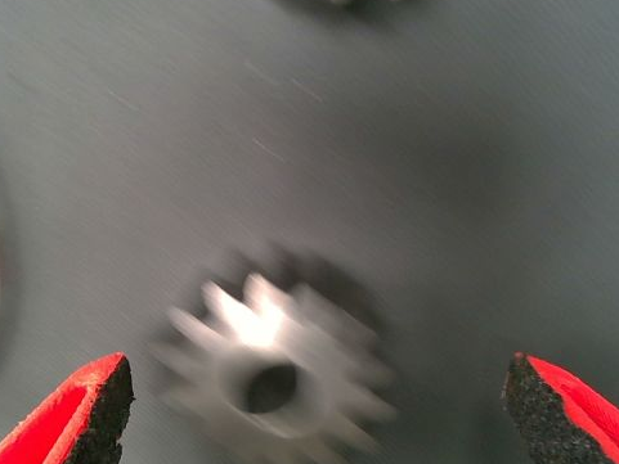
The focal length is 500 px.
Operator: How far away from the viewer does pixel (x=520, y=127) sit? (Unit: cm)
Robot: I'd say 10.5 cm.
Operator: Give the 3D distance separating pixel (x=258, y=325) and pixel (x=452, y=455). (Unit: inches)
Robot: Around 2.3 in.
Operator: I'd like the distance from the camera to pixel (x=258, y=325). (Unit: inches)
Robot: About 4.4 in.
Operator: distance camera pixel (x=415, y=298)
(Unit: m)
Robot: The camera is 0.112 m from pixel (x=415, y=298).
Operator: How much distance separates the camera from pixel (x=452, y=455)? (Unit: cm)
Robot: It's about 12.2 cm away.
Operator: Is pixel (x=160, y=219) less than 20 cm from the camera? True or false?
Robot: true
